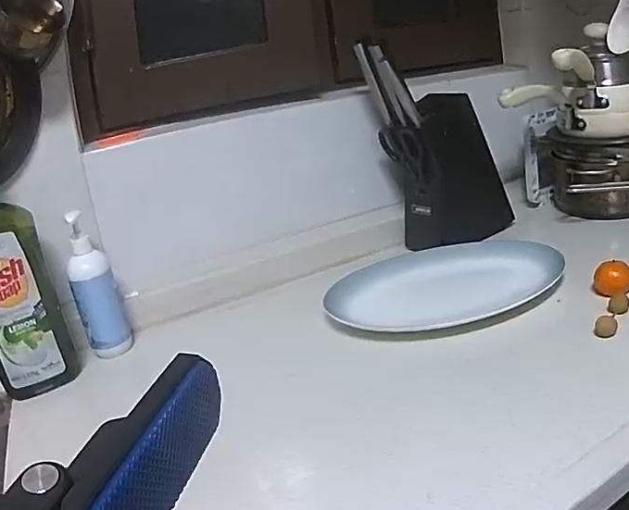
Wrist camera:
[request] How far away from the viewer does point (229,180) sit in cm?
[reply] Point (229,180) sits about 80 cm away.
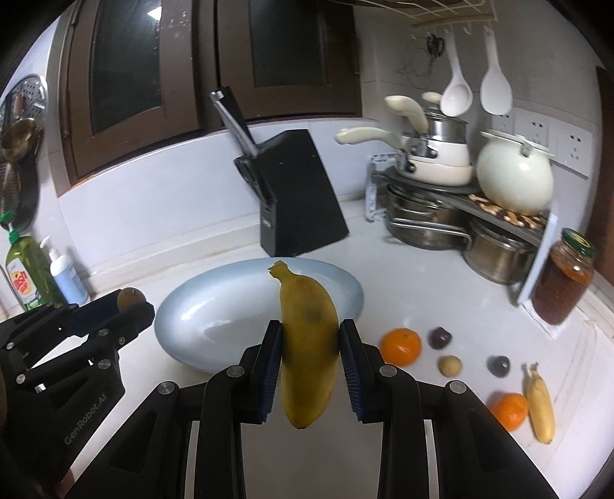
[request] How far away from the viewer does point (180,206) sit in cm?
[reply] Point (180,206) sits about 42 cm away.
